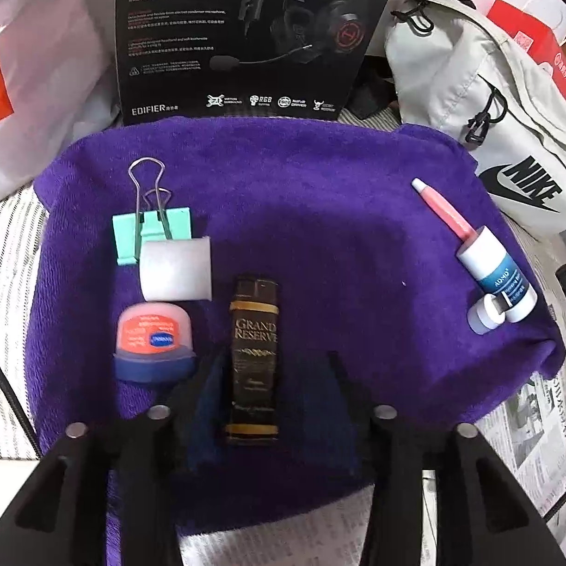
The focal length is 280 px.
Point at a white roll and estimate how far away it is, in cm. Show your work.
Pixel: (175, 268)
Edges: (174, 239), (177, 301)
Apparent size = sqrt((177 - 174)^2 + (301 - 239)^2) = 62 px
Real size ≈ 2.7 cm
Distance from the camera = focal length * real size / apparent size = 280 * 2.7 / 62 = 12.2 cm
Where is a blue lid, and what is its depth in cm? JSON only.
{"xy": [155, 368], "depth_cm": 10.1}
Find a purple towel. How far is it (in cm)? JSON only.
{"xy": [322, 224], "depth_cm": 17.4}
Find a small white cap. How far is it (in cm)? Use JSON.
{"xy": [482, 317], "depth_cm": 15.1}
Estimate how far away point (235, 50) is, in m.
0.160
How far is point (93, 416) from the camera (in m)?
0.090
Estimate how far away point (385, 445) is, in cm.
6.5
